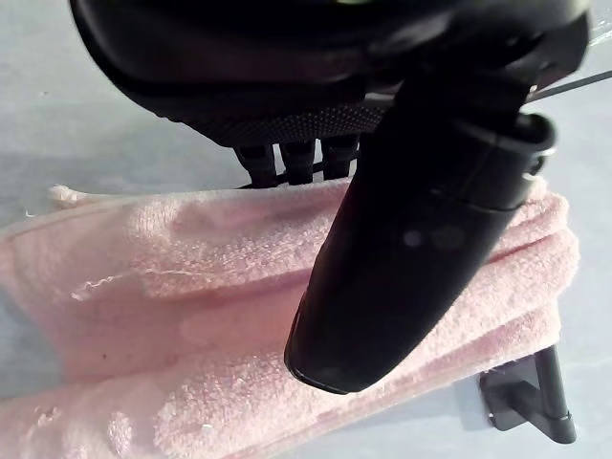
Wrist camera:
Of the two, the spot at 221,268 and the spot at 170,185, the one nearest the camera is the spot at 221,268.
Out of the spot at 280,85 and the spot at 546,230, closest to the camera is the spot at 280,85.
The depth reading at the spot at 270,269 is 13cm.
